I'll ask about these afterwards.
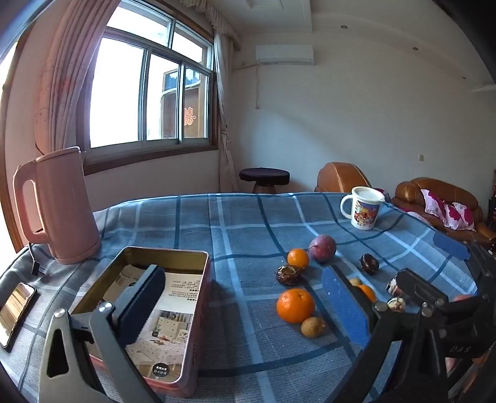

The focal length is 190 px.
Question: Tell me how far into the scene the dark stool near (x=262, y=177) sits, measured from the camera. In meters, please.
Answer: 2.09 m

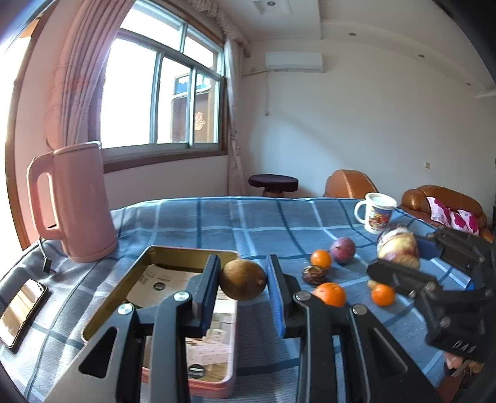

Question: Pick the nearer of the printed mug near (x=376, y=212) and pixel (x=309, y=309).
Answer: pixel (x=309, y=309)

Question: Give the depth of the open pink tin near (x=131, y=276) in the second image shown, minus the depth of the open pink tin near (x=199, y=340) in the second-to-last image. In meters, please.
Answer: 0.06 m

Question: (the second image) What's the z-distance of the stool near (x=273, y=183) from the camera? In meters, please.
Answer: 2.10 m

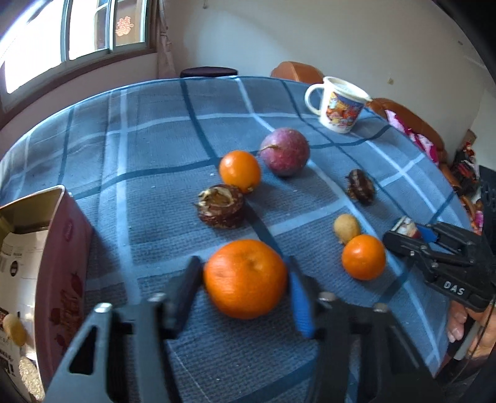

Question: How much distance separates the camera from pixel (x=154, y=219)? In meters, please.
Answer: 0.14 m

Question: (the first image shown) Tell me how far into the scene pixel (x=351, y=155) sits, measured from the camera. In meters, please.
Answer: 2.15 m

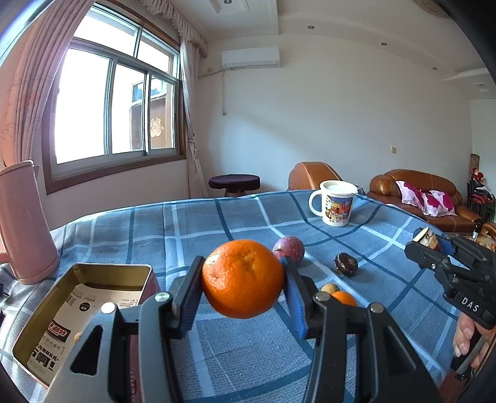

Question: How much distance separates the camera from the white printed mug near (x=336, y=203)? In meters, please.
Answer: 0.41 m

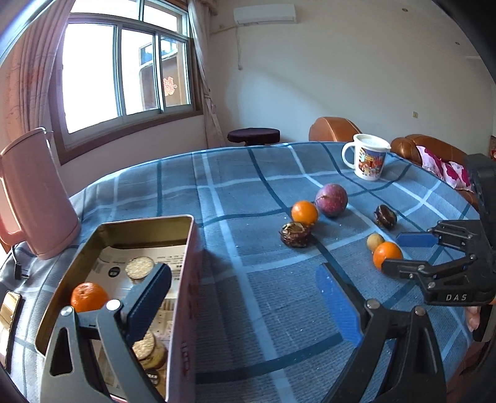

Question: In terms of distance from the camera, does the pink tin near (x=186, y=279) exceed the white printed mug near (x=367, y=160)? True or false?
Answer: false

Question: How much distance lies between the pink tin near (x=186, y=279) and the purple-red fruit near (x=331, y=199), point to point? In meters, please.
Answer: 0.22 m

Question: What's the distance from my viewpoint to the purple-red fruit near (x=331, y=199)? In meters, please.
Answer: 0.25 m

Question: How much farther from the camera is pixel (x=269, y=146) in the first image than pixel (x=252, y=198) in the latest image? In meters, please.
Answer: 2.15 m

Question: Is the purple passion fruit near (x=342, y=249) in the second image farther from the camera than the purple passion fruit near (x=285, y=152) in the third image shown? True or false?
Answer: true

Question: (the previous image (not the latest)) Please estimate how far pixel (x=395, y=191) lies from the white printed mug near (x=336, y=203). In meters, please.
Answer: 2.23 m

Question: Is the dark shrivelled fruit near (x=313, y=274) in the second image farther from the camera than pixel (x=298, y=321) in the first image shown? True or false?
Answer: true

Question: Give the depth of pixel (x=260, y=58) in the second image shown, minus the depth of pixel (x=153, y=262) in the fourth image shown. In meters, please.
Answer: 1.79 m

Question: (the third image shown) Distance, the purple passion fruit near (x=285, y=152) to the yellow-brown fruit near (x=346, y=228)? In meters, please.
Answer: 0.09 m

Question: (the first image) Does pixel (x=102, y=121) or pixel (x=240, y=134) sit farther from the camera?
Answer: pixel (x=240, y=134)

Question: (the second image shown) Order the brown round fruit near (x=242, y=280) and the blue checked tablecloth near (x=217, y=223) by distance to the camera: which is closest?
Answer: the brown round fruit

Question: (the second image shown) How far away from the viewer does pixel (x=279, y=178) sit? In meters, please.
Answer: 2.25 m

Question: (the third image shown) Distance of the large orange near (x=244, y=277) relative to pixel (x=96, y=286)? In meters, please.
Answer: 0.11 m

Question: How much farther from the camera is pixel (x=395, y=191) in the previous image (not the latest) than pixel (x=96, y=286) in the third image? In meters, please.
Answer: 1.71 m

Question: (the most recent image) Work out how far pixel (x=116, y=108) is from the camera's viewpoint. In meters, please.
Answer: 1.03 m

